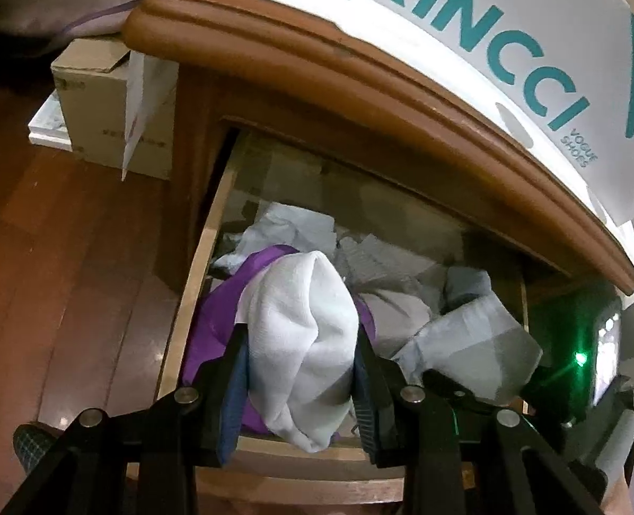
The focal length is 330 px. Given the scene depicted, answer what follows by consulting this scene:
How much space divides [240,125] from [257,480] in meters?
0.202

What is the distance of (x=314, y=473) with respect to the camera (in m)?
0.161

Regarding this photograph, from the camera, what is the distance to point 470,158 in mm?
140

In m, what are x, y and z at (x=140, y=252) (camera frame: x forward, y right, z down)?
(0.505, -0.302, -0.007)

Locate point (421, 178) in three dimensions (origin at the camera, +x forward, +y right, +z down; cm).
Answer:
(20.2, 6.9, -5.1)

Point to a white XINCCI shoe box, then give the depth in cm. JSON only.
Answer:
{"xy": [514, 22], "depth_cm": 12.5}

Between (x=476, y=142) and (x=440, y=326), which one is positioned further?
(x=440, y=326)

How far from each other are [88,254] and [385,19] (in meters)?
0.554

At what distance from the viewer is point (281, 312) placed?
0.336ft

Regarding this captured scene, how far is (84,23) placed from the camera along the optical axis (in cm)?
32.9

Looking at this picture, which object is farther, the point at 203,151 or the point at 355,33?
the point at 203,151

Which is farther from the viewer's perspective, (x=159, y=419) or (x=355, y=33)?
(x=355, y=33)

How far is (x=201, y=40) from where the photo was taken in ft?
0.339

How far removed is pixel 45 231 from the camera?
438 mm

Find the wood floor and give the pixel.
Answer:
(10, 287)

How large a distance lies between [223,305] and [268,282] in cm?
10.1

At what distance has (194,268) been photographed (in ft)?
0.694

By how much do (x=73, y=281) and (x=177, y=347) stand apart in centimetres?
40.5

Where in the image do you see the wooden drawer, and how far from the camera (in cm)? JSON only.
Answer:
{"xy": [196, 282], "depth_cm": 20.9}

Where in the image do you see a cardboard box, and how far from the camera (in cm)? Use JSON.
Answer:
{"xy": [100, 101], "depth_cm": 37.8}

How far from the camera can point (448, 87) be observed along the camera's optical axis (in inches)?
5.09
